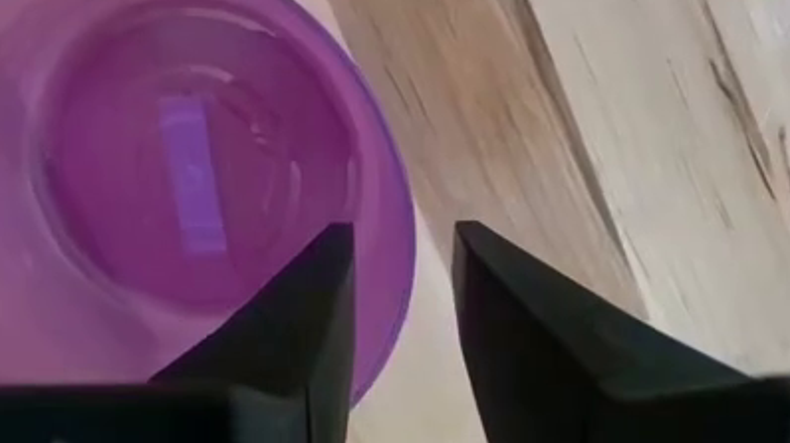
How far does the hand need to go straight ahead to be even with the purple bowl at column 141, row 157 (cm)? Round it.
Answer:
Approximately 6 centimetres
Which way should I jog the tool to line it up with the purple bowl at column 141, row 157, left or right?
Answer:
Left
